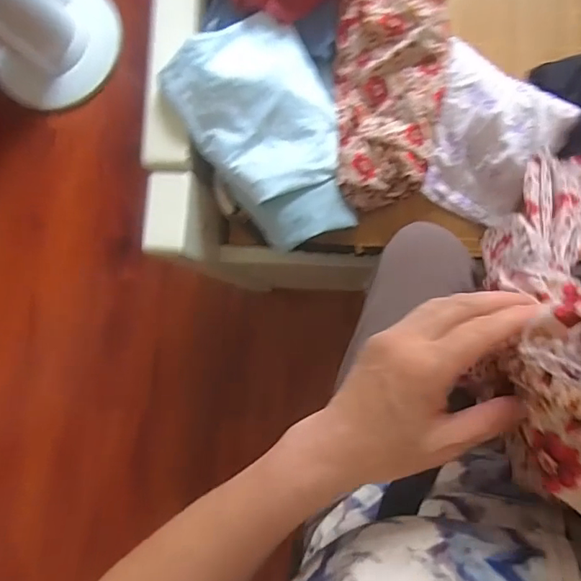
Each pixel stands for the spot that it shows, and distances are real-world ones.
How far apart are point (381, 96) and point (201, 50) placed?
21.4 cm

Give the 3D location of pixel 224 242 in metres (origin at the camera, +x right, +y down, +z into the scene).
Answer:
(-0.084, -0.066, 0.729)

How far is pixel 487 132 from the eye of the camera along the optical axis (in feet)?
1.916

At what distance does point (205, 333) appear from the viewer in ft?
3.861

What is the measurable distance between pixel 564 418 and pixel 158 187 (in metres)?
0.529

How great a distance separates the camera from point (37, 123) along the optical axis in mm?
1242

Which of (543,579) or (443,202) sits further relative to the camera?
(443,202)

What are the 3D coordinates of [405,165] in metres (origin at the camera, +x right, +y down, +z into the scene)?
(0.142, -0.148, 0.592)

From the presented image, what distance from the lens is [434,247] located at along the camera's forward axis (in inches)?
22.75

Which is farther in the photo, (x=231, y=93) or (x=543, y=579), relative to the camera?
(x=231, y=93)

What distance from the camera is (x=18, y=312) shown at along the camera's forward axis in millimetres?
1190

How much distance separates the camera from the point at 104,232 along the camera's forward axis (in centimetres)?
117.3

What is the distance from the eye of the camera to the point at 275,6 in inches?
23.47

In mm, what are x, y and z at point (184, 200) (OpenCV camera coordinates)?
(-120, -108, 634)

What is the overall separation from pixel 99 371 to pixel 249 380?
33.3 cm

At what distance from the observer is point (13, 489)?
122.7 centimetres

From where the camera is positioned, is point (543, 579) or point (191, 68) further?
point (191, 68)

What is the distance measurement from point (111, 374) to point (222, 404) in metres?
0.254

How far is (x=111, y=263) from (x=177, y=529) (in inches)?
35.80

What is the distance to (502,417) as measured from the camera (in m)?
0.275

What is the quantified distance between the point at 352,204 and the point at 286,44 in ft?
0.657
